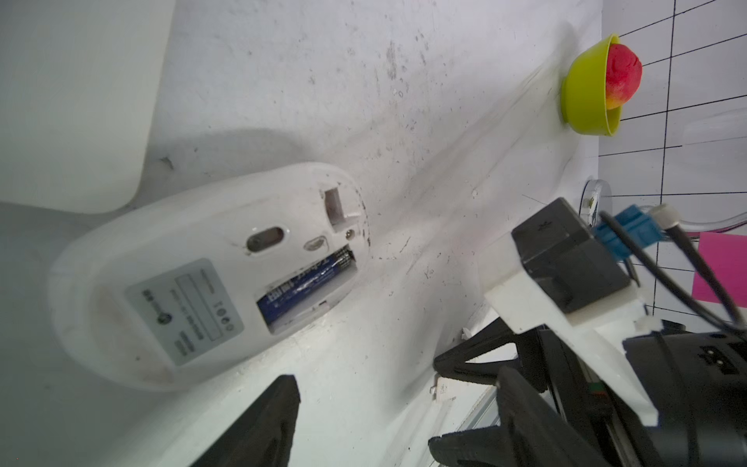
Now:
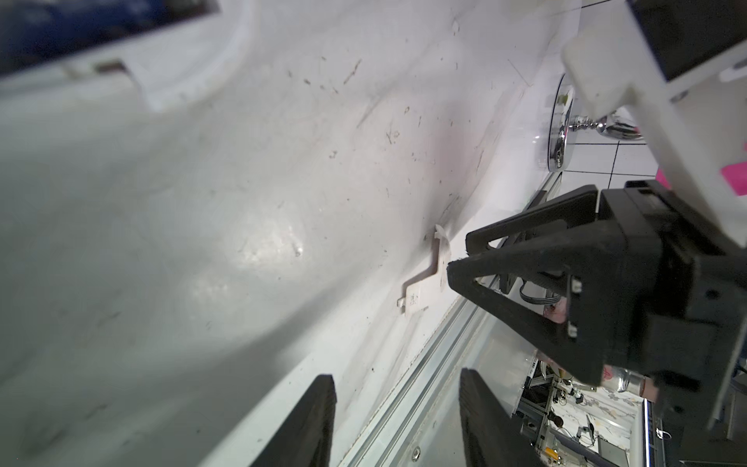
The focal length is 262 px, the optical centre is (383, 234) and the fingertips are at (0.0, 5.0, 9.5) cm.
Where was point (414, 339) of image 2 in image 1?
[444, 426]
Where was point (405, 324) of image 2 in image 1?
[437, 411]
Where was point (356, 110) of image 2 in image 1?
[406, 264]
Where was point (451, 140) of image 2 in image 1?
[474, 264]
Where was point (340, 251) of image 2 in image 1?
[391, 354]
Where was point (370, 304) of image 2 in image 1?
[411, 393]
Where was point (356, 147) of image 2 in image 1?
[405, 286]
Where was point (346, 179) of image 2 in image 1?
[398, 307]
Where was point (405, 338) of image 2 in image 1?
[437, 424]
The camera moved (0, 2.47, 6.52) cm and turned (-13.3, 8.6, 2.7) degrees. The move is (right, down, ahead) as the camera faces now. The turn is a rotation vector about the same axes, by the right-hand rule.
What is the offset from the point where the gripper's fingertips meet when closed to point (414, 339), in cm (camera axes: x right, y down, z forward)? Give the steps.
Match in image 1: (444, 426)
Lens distortion: small
Corrected for the turn = (444, 426) rotated by (13.3, -8.6, -2.7) degrees = (405, 340)
Disparity in x = 405 - 414 = -9 px, too small to triangulate
Depth ≈ 19.0 cm
Right of the camera ≈ 2.3 cm
Down from the camera ≈ 7.2 cm
From the fingertips = (right, down, depth) - fingertips = (2.3, 7.2, 19.0) - (0.0, 5.0, 9.5) = (2.3, 2.2, 9.5) cm
Would the fingertips close on that exact spot? no
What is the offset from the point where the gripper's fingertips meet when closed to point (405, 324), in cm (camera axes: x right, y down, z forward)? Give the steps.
Match in image 1: (437, 411)
Lens distortion: small
Corrected for the turn = (437, 411) rotated by (13.3, -8.6, -2.7) degrees = (399, 329)
Disparity in x = 399 - 405 = -6 px, too small to triangulate
Depth ≈ 17.5 cm
Right of the camera ≈ 1.5 cm
Down from the camera ≈ 5.7 cm
From the fingertips = (right, down, depth) - fingertips = (1.5, 5.7, 17.5) - (0.0, 5.0, 9.5) = (1.5, 0.7, 8.0) cm
Would the fingertips close on that exact spot? no
